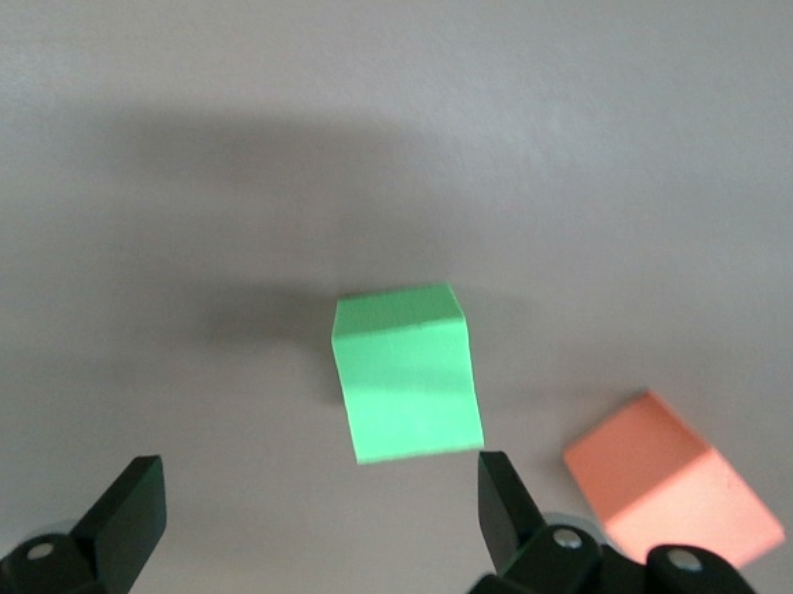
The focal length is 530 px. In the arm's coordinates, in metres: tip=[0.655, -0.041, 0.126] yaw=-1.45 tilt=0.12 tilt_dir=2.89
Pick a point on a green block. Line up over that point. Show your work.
Green block: pixel (406, 371)
Going straight down, the gripper lands at: (338, 363)
Error right in the image ≈ 0.031 m
Error up in the image ≈ -0.004 m
Image right, in the arm's axes = (cos(yaw), sin(yaw)) = (cos(-1.45), sin(-1.45)) = (0.121, -0.993)
Image up, in the arm's axes = (-sin(yaw), cos(yaw)) = (0.993, 0.121)
Move = error right * image right + error up * image up = 0.031 * (0.121, -0.993) + (-0.004) * (0.993, 0.121) = (0.000, -0.031) m
New position = tip + move = (0.655, -0.041) + (0.000, -0.031) = (0.655, -0.072) m
Distance to move = sqrt(0.000^2 + (-0.031)^2) = 0.031 m
Lined up before the move (within 0.02 m)? 0.031 >= 0.02, so no
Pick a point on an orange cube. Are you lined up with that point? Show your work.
Orange cube: pixel (669, 480)
Going straight down, the gripper lands at: (338, 363)
Error right in the image ≈ 0.152 m
Error up in the image ≈ -0.056 m
Image right, in the arm's axes = (cos(yaw), sin(yaw)) = (cos(-1.45), sin(-1.45)) = (0.121, -0.993)
Image up, in the arm's axes = (-sin(yaw), cos(yaw)) = (0.993, 0.121)
Move = error right * image right + error up * image up = 0.152 * (0.121, -0.993) + (-0.056) * (0.993, 0.121) = (-0.037, -0.158) m
New position = tip + move = (0.655, -0.041) + (-0.037, -0.158) = (0.618, -0.199) m
Distance to move = sqrt((-0.037)^2 + (-0.158)^2) = 0.162 m
Lined up (within 0.02 m)? 0.162 >= 0.02, so no
